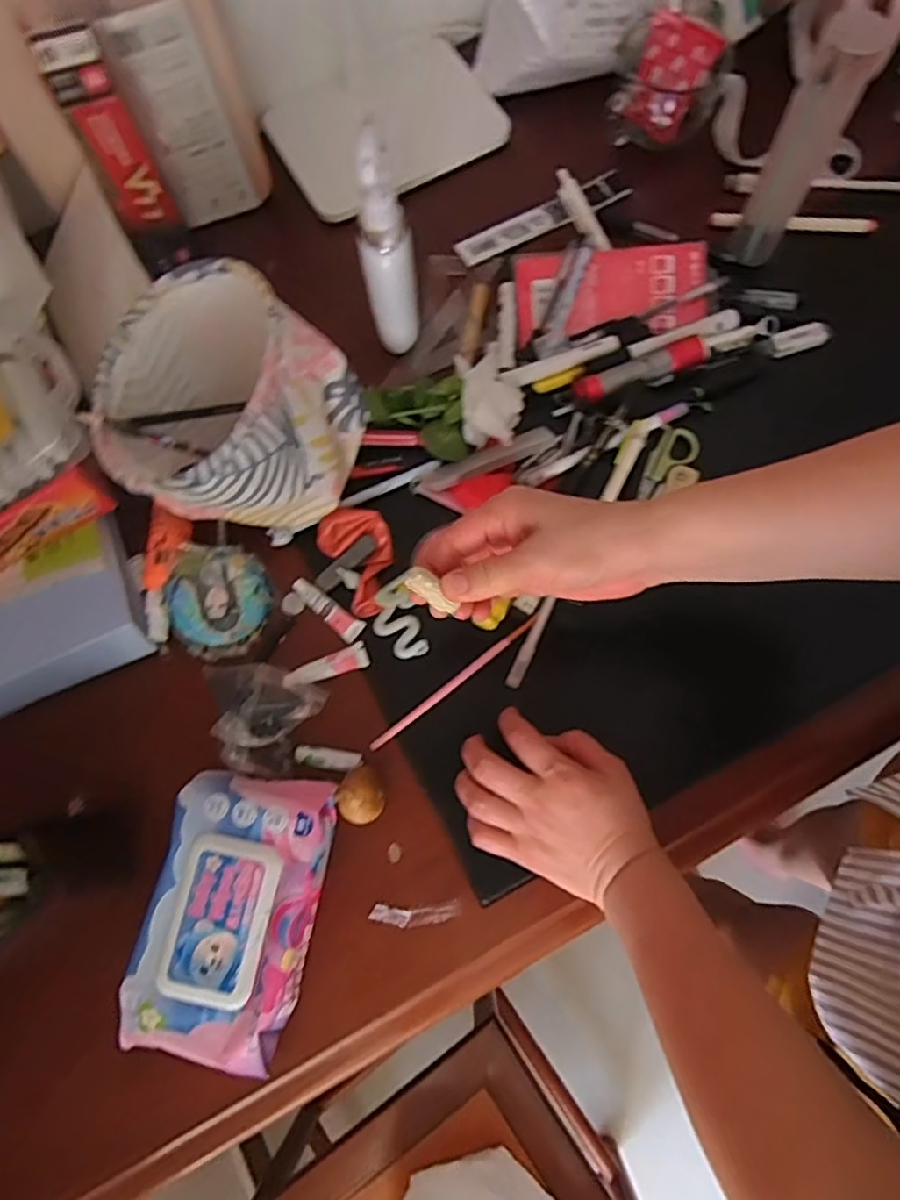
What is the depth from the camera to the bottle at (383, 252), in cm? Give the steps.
Opposite edges: (367, 121), (400, 356)
Physical span across the line of sight ~ 18.4 cm
Span in pixels = sqrt((400 - 367)**2 + (356 - 121)**2) = 237 px
Focal length ~ 660 px
Depth = focal length * physical span / span in pixels = 660 * 18.4 / 237 = 51.2 cm
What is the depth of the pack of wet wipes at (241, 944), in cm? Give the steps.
Opposite edges: (261, 779), (191, 1063)
Physical span across the line of sight ~ 19.6 cm
Span in pixels = sqrt((261 - 191)**2 + (1063 - 779)**2) = 292 px
Depth = focal length * physical span / span in pixels = 660 * 19.6 / 292 = 44.3 cm
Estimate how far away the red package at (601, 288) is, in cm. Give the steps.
Opposite edges: (515, 294), (707, 279)
Physical span across the line of sight ~ 16.9 cm
Span in pixels = sqrt((707 - 515)**2 + (294 - 279)**2) = 193 px
Depth = focal length * physical span / span in pixels = 660 * 16.9 / 193 = 57.8 cm
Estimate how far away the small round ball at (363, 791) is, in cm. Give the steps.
Opposite edges: (363, 762), (363, 826)
Physical span across the line of sight ~ 4.6 cm
Span in pixels = 826 - 762 = 64 px
Depth = focal length * physical span / span in pixels = 660 * 4.6 / 64 = 47.4 cm
